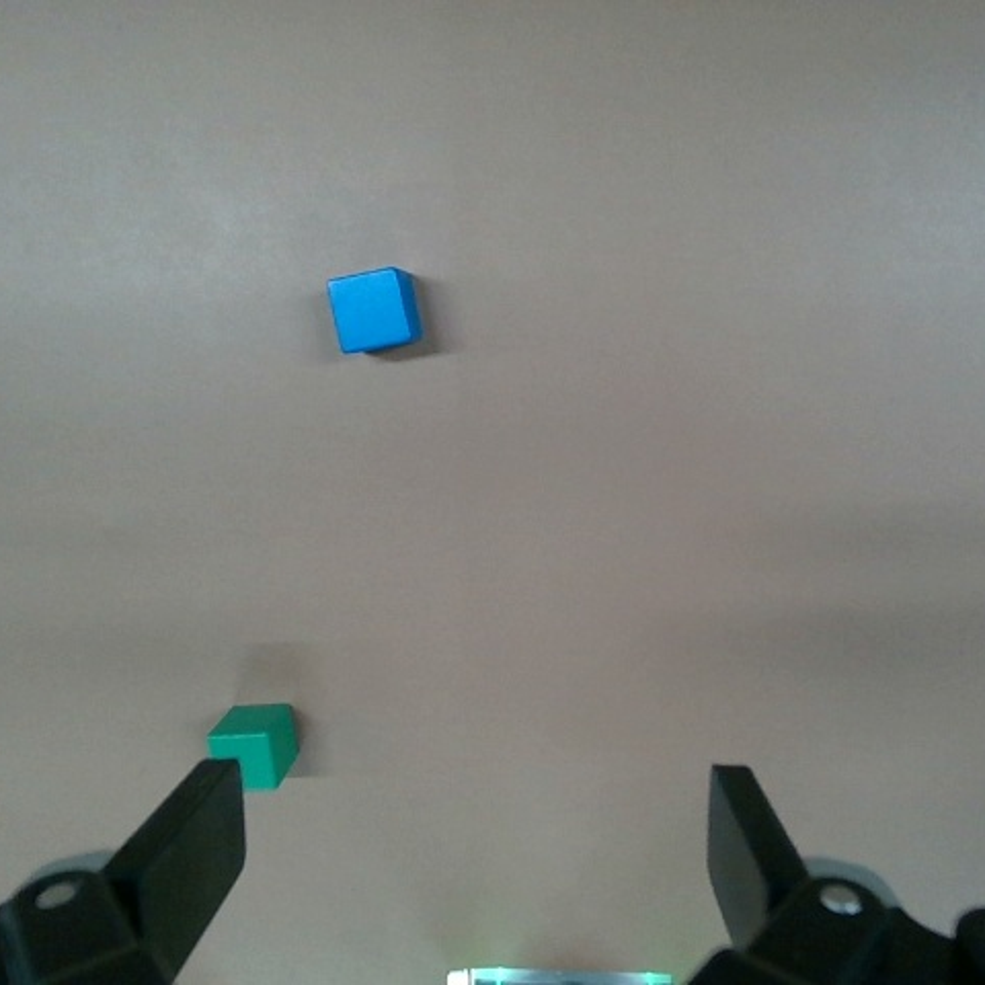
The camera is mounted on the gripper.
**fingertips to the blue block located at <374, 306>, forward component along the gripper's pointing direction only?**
38.4 cm

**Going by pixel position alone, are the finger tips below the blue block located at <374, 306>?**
yes

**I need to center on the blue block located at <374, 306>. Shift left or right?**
left

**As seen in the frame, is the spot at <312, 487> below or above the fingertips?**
above

